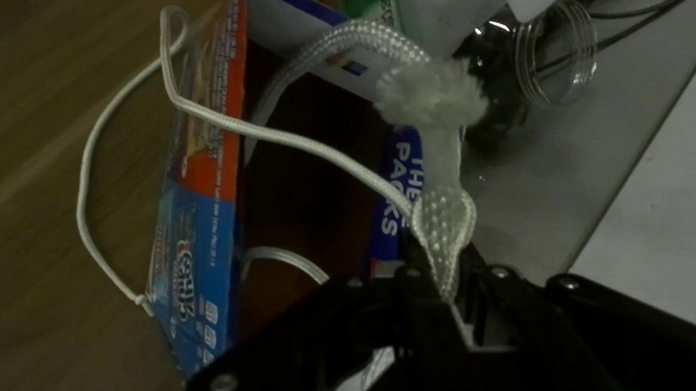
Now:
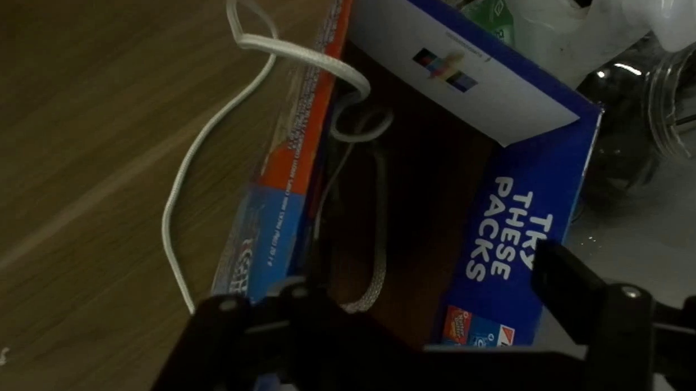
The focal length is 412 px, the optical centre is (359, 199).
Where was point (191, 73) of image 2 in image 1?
[77, 59]
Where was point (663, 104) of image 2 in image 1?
[526, 58]
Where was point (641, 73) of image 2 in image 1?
[509, 30]
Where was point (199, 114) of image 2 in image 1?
[95, 103]
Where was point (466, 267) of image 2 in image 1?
[381, 224]
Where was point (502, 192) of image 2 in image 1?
[402, 156]
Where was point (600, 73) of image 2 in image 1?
[478, 31]
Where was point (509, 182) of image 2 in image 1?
[407, 147]
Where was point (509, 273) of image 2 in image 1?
hidden
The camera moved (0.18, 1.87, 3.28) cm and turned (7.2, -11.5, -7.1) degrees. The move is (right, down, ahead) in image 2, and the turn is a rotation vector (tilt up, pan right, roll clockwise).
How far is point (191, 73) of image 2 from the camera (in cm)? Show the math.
Same point in image 1: (77, 59)
Lens distortion: small
Corrected for the turn = (77, 59) rotated by (-7.2, 11.5, 7.1) degrees = (205, 101)
Disparity in y = 101 - 73 = 28 px
Pixels from centre = 101 - 199 = -98 px
Depth = (focal length * move down - pixels from centre * move ahead) / disparity = (412 * 1.87 - (-98) * 3.28) / 28 = (770.44 - (-321.44)) / 28 = 1091.88 / 28 = 39.0 cm
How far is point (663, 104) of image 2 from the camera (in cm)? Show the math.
Same point in image 1: (526, 58)
Lens distortion: small
Corrected for the turn = (526, 58) rotated by (-7.2, 11.5, 7.1) degrees = (639, 130)
Disparity in y = 130 - 104 = 26 px
Pixels from centre = 130 - 199 = -69 px
Depth = (focal length * move down - pixels from centre * move ahead) / disparity = (412 * 1.87 - (-69) * 3.28) / 26 = (770.44 - (-226.32)) / 26 = 996.76 / 26 = 38.3 cm
